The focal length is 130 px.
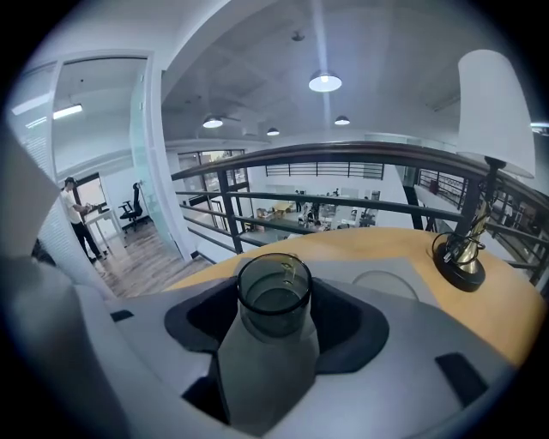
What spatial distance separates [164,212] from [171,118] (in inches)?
136.75

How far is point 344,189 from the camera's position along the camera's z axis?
14.709 feet

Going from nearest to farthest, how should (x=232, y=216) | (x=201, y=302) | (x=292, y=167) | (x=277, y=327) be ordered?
1. (x=201, y=302)
2. (x=277, y=327)
3. (x=232, y=216)
4. (x=292, y=167)

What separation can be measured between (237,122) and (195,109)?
1326mm

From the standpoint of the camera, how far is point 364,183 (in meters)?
4.03

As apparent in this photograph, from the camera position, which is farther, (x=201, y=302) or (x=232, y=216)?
(x=232, y=216)

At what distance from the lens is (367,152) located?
364mm

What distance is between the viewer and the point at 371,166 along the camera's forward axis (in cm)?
382.9

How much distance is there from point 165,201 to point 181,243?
1.733 feet

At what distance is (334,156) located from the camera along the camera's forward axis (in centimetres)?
43.3

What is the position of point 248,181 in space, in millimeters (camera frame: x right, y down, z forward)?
(-1277, -1736, 6045)

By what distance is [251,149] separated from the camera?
582.5cm

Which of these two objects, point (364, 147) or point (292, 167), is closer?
point (364, 147)

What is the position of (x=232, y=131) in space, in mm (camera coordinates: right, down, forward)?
(-1523, -3115, 4091)

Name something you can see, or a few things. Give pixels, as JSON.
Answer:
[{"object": "dark see-through cup", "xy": [275, 295]}, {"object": "white shade", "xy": [492, 103]}, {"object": "railing", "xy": [343, 163]}, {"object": "grey tray", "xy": [413, 279]}]

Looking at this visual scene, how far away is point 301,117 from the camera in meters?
4.01

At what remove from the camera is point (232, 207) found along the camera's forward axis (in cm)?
93.0

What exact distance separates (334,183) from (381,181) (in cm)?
172.3
